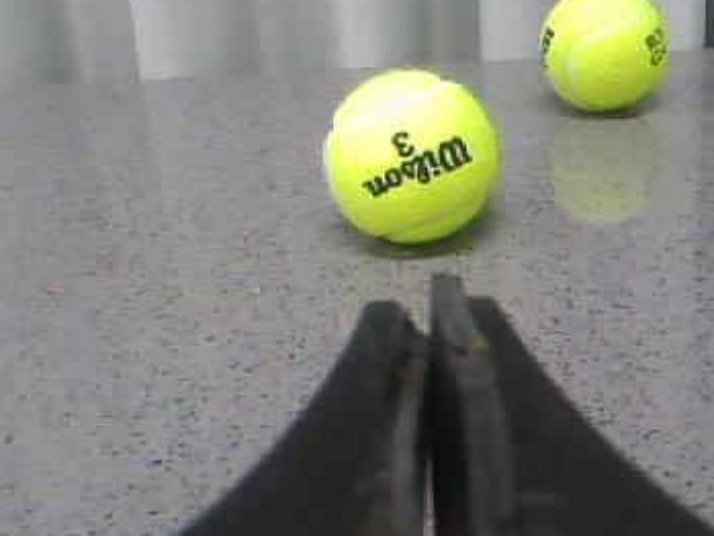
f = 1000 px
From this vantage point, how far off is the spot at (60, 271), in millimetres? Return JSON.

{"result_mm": 408}

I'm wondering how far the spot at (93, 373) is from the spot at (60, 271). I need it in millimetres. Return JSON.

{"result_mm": 86}

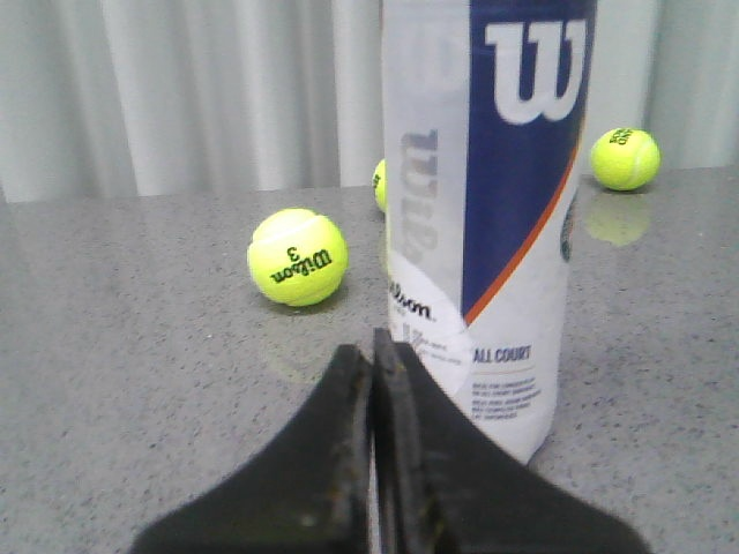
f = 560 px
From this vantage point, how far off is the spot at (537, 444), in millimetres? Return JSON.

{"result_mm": 246}

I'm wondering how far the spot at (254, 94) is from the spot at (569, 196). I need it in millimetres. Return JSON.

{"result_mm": 474}

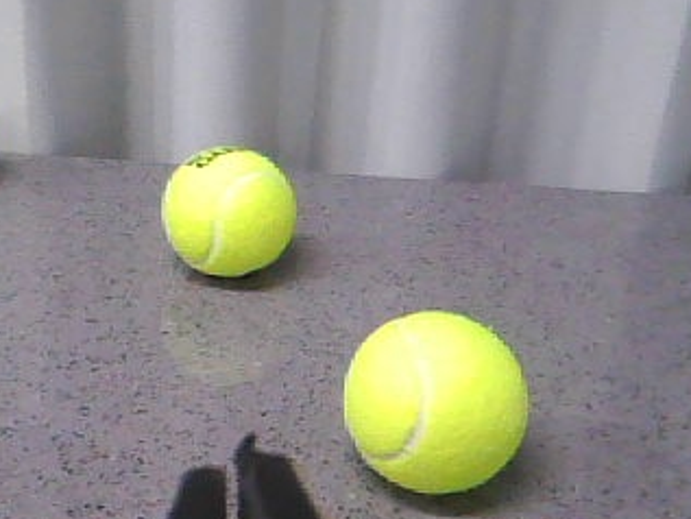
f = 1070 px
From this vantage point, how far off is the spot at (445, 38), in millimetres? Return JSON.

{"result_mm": 669}

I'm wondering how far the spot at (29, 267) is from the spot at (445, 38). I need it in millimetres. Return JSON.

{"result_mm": 292}

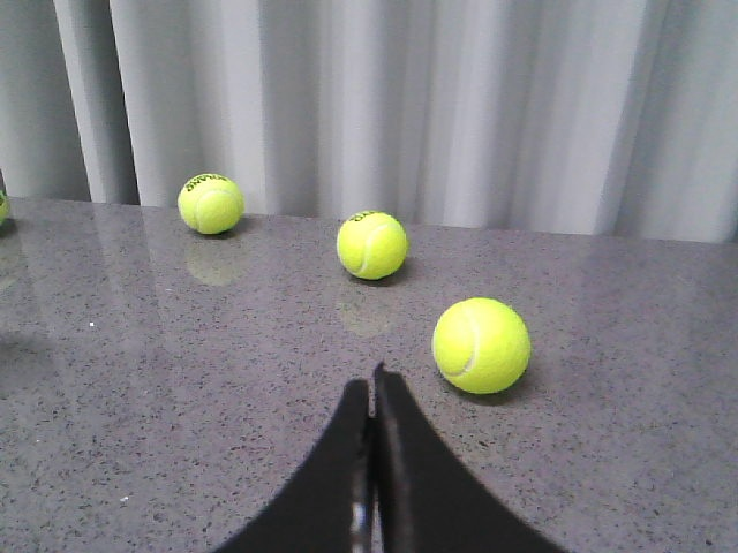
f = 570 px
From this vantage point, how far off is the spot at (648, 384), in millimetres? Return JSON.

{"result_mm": 421}

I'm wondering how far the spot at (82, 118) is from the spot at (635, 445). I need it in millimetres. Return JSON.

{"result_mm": 659}

